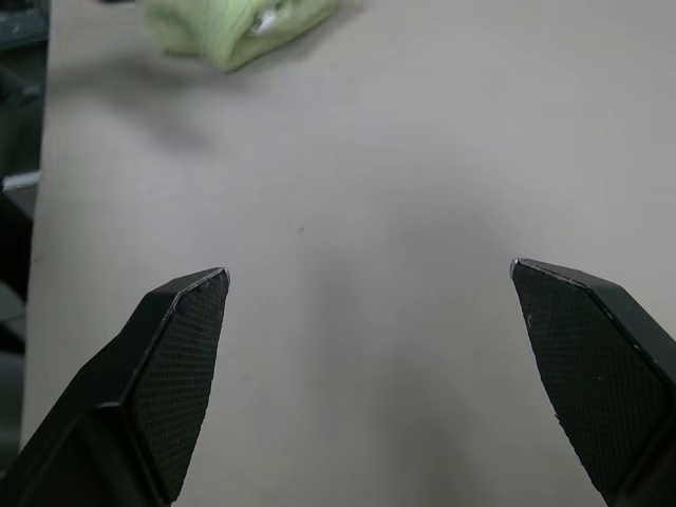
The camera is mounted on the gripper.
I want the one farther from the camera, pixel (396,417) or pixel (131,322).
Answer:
Pixel (396,417).
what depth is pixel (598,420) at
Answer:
0.070 metres.
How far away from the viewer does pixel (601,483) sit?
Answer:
0.069 metres.
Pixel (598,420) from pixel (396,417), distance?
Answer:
0.079 metres.
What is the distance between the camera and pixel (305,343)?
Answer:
0.167 metres.
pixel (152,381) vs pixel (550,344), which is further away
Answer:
Pixel (550,344).
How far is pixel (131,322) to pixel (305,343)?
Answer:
0.104 metres.
